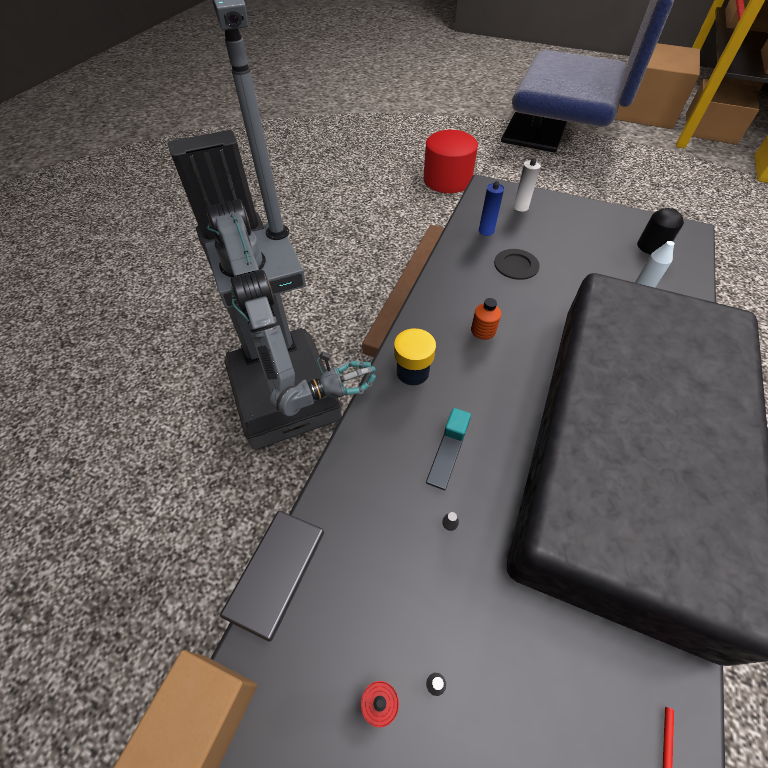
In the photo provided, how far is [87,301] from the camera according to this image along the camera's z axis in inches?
114.26

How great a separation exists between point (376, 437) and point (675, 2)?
6158 millimetres

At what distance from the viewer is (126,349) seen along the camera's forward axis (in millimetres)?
2669

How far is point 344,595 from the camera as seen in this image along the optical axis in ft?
3.663

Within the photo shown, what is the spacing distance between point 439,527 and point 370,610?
271mm

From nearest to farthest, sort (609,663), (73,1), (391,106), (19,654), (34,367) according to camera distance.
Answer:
(609,663), (19,654), (34,367), (391,106), (73,1)

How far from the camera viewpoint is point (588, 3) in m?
4.992

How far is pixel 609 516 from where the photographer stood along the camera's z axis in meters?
1.007

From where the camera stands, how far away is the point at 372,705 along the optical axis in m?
0.828

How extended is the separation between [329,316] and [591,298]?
5.677 feet

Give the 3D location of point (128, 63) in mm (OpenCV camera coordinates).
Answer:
(-2886, -3620, 5107)

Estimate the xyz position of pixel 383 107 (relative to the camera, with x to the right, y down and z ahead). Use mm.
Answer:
(-5, -2731, 4467)

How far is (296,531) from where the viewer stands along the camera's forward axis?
3.866 ft

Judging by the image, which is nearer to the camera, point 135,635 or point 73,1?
point 135,635

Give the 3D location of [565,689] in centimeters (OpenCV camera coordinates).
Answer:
(40.3, 67.8, 100.4)

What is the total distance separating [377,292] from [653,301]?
181.0 cm

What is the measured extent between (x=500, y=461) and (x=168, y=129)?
454.4 centimetres

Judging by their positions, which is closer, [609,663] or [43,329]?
[609,663]

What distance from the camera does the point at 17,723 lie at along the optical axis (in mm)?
1644

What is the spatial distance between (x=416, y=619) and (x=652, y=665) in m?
0.542

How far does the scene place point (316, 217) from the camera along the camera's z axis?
341.9 centimetres

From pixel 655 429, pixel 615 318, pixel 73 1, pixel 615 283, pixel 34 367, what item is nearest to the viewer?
pixel 655 429
